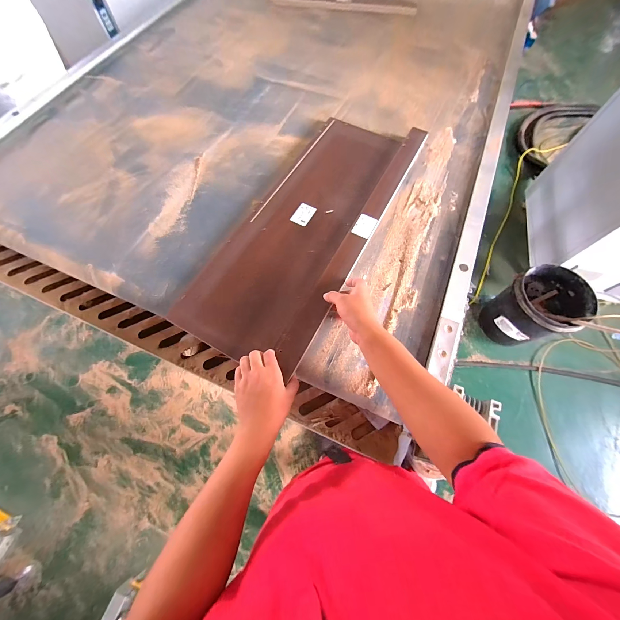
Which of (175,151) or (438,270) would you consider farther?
(175,151)

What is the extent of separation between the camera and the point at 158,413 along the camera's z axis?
1392 millimetres

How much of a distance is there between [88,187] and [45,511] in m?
1.52

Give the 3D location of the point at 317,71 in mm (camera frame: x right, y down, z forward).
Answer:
(25, -832, 930)

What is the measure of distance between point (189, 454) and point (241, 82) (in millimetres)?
1613

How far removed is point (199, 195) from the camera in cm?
69.7

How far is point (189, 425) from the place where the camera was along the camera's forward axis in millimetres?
1373

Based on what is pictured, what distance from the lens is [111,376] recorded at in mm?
1458

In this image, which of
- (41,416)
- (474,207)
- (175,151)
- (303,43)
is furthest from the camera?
(41,416)

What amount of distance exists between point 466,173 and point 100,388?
1888 millimetres

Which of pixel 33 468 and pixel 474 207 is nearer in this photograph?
pixel 474 207

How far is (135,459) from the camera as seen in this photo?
131.6cm

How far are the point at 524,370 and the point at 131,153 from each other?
2047 mm

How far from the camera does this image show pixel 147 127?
0.80 meters

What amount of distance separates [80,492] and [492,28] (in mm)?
2717

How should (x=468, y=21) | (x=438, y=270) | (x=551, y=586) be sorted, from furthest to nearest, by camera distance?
(x=468, y=21) > (x=438, y=270) > (x=551, y=586)

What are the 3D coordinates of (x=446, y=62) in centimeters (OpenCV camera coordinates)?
(46.7, -84.3, 90.9)

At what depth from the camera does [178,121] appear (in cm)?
81.8

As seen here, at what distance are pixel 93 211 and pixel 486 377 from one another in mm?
1881

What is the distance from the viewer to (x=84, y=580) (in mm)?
1151

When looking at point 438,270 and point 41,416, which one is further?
point 41,416

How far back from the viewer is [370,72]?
90.7 cm

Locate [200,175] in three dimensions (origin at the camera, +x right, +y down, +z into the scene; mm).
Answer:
(-296, -363, 719)
